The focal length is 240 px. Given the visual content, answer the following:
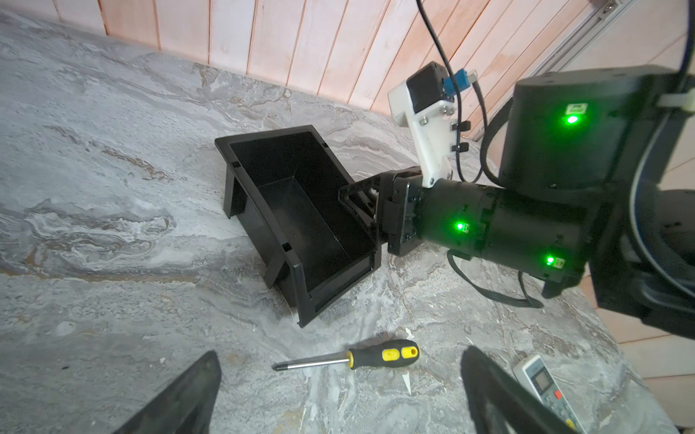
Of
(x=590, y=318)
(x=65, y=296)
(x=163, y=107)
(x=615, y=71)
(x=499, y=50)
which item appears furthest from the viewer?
(x=499, y=50)

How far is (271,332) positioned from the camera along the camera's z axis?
235mm

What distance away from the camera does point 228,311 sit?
229 mm

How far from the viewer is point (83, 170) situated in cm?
24.0

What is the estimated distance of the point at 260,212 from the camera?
0.21m

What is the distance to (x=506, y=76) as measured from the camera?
23.88 inches

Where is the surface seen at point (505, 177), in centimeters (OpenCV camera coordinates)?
(10.6, -2.6, 15.7)

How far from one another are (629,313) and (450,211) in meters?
0.11

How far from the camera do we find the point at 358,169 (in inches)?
16.69

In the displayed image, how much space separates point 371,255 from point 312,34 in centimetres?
38.7

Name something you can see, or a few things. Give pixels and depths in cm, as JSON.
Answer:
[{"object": "grey marble tabletop", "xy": [112, 226], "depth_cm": 22.5}]

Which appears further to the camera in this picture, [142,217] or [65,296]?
[142,217]

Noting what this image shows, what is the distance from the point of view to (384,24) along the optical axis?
0.45 metres

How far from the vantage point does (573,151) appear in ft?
0.40

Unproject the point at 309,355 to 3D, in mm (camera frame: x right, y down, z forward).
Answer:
(-32, 124, 239)

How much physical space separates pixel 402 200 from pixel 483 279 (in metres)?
0.31

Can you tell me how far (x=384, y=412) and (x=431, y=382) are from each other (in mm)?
70

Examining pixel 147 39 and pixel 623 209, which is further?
pixel 147 39
